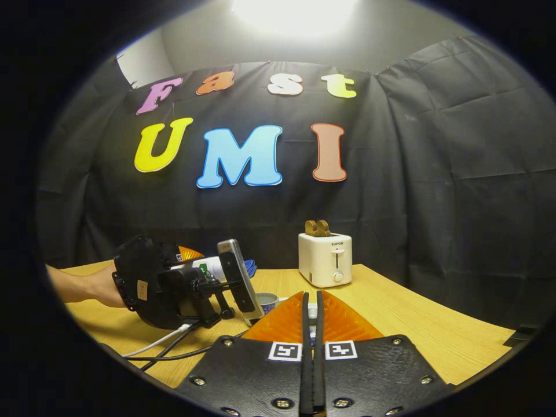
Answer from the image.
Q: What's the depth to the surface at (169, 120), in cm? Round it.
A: 77 cm
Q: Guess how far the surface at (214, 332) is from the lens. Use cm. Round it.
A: 26 cm
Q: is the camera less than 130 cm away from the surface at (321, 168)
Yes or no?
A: yes
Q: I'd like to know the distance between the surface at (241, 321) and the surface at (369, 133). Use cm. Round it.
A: 98 cm
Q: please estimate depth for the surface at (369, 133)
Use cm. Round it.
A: 76 cm
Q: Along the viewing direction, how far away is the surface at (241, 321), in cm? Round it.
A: 31 cm
